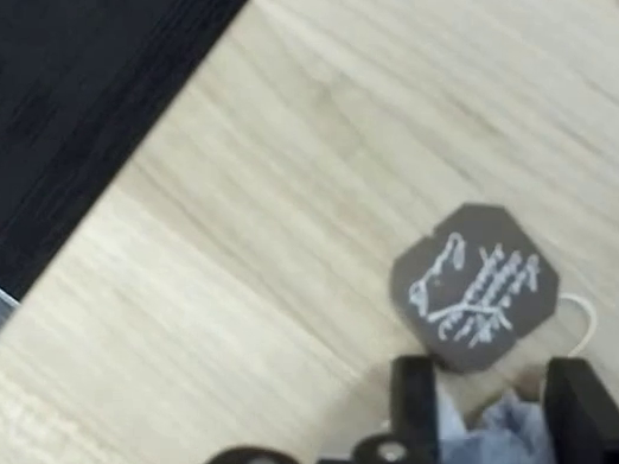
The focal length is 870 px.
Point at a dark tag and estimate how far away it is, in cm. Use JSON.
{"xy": [476, 279], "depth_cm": 16.6}
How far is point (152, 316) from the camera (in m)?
0.167
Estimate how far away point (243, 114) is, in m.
0.162
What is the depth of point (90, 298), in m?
0.166
